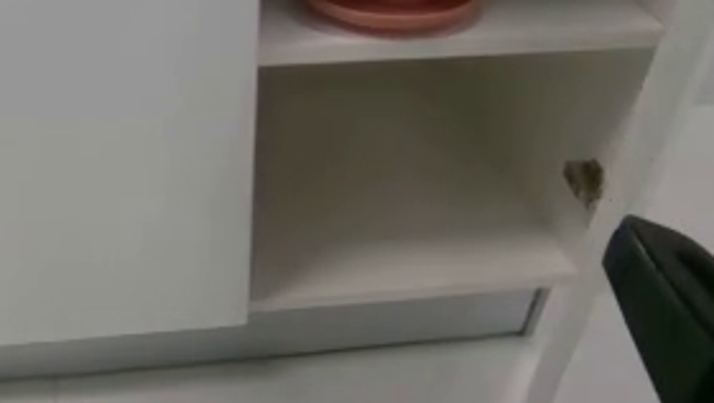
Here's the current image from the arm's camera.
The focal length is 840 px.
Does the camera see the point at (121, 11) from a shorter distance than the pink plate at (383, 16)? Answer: Yes.
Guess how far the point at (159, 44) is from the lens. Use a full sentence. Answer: The point at (159, 44) lies at roughly 648 mm from the camera.
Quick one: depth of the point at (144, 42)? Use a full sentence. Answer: In camera coordinates, the point at (144, 42) has a depth of 643 mm.
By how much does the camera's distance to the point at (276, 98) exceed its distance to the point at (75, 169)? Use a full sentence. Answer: The camera's distance to the point at (276, 98) is greater than its distance to the point at (75, 169) by 368 mm.
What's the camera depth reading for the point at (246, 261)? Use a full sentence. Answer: Looking through the camera, the point at (246, 261) is about 788 mm away.
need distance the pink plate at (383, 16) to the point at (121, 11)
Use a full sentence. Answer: The pink plate at (383, 16) and the point at (121, 11) sit about 227 mm from each other.
